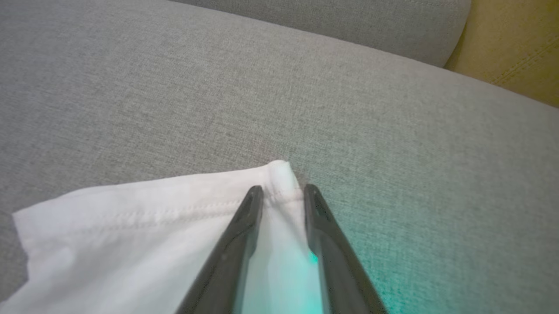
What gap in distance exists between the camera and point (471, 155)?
11.4 cm

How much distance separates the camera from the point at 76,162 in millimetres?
99

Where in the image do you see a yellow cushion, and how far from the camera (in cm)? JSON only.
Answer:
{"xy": [511, 48], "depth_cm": 22.8}

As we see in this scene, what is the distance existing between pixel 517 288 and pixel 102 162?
0.655 feet

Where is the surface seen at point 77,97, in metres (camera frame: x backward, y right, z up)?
(-0.112, -0.109, 0.042)

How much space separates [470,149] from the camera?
0.115 m

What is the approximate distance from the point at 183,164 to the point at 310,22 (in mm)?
251

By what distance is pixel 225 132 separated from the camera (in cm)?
10.8

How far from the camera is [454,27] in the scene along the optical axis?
0.814 feet

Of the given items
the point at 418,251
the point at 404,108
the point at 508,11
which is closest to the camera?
the point at 418,251

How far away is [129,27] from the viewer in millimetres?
136

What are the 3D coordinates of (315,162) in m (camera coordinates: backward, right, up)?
(-0.105, 0.017, 0.006)

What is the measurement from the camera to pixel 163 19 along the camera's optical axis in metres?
0.141

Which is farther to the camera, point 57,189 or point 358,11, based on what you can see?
point 358,11

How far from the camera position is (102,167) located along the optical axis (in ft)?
0.324

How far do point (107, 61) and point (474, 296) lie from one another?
0.731 ft

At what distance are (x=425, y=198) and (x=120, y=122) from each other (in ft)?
0.510

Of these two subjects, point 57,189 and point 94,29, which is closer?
point 57,189
